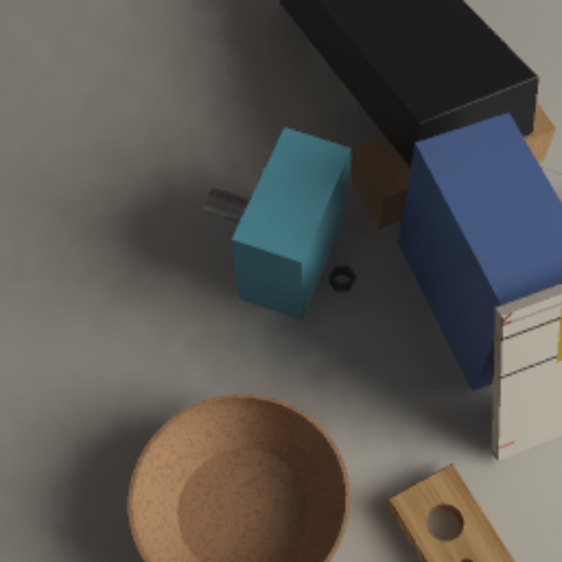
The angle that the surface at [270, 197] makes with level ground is 0°.
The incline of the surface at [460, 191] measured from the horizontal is 0°.
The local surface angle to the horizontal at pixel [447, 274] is 90°.
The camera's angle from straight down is 28°.
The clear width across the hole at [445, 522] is 0.7 in.
